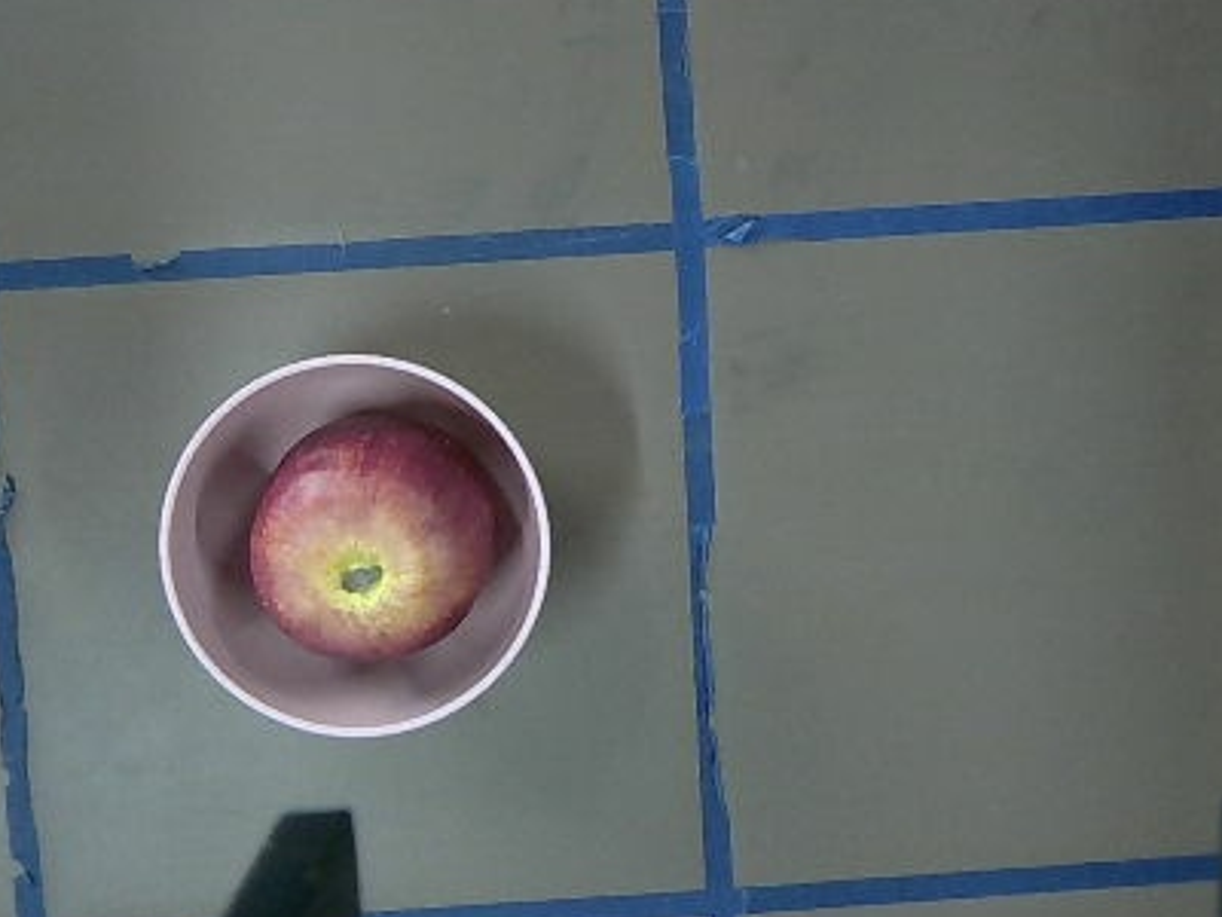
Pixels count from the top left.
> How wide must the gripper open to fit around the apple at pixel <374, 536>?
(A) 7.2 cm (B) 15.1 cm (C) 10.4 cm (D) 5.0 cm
A
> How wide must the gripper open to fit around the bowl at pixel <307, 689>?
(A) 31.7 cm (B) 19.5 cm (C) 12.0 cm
C
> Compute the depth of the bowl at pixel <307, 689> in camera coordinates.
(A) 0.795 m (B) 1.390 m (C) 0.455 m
C
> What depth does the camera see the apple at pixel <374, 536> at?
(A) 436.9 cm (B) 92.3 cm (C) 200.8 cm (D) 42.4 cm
D
